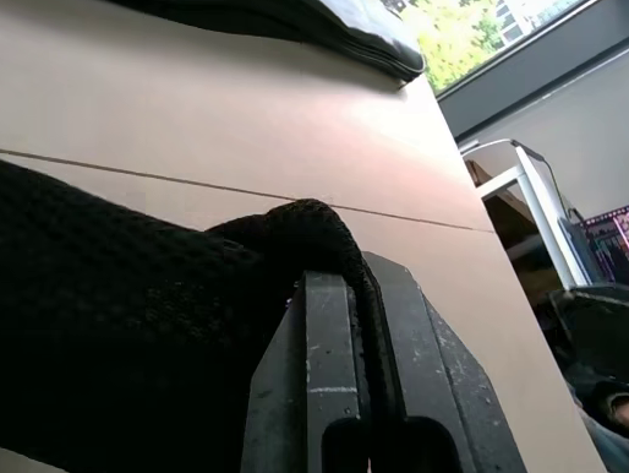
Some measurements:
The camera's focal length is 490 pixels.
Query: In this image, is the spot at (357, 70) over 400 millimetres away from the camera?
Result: yes
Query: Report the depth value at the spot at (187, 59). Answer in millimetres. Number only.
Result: 305
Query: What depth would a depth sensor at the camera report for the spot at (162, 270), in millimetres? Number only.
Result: 98
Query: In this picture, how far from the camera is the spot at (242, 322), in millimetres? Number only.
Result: 95
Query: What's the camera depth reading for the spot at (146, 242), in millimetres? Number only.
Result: 101
